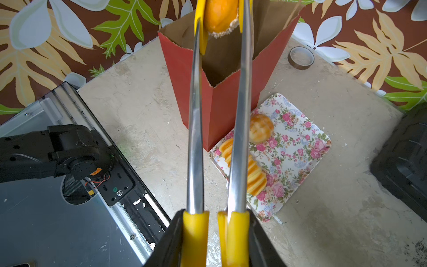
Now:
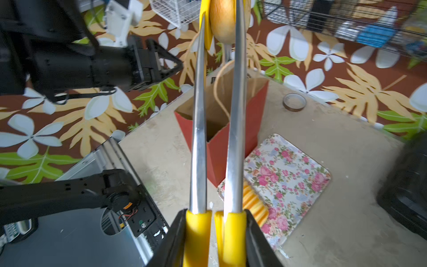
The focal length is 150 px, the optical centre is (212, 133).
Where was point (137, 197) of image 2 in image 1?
[108, 160]
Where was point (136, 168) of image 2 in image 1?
[105, 125]
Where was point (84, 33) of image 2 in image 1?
moved
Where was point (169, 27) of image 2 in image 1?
out of view
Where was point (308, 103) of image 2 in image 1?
[315, 60]
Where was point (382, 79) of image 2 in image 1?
[408, 37]
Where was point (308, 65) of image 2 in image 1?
[326, 10]
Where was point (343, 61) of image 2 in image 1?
[372, 6]
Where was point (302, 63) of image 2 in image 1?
[320, 6]
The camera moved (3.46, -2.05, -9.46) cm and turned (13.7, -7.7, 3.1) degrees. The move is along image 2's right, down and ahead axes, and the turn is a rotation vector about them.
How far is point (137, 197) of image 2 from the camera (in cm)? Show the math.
In image 1: (108, 160)
Lens distortion: small
With the camera's turn undone = (108, 160) rotated by (-13.7, 7.7, -3.1) degrees = (132, 201)
Disparity in x = 132 − 137 = -5 px, too small to triangulate
Depth ≈ 45.6 cm
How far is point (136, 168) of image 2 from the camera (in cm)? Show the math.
In image 1: (105, 125)
Lens distortion: small
With the camera's turn undone = (105, 125) rotated by (-13.7, 7.7, -3.1) degrees = (132, 165)
Disparity in x = 132 − 136 = -4 px, too small to triangulate
Depth ≈ 55.7 cm
